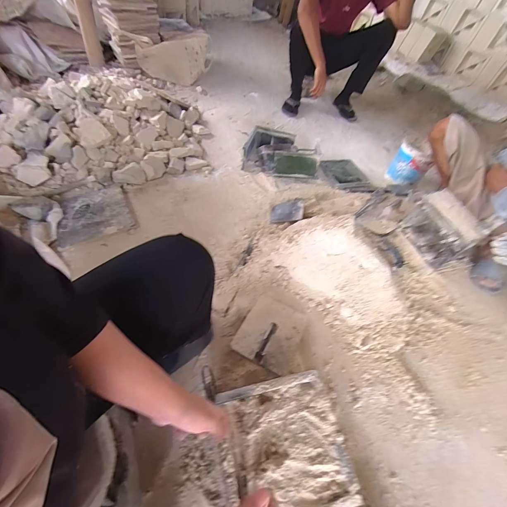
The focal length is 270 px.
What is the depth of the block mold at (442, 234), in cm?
99.5
